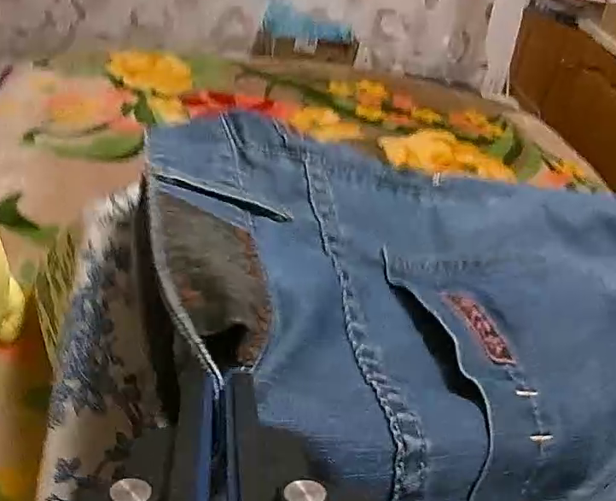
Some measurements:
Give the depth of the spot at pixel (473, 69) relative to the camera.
2026 mm

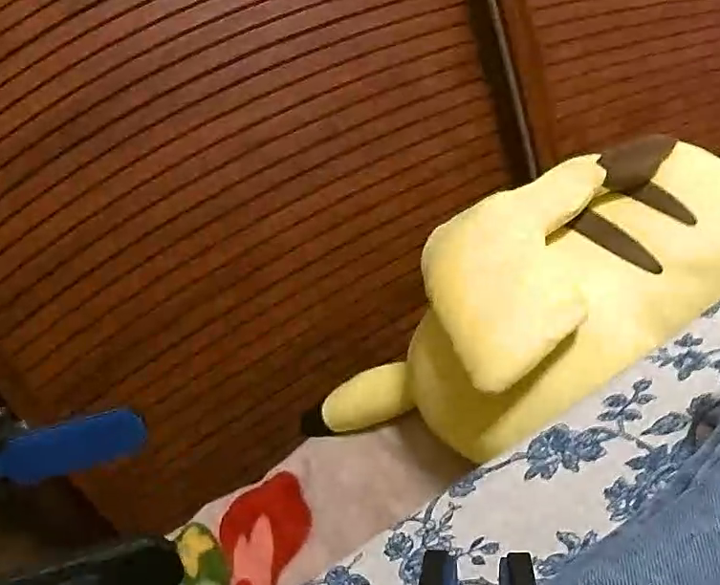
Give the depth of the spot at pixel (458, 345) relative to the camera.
407 mm

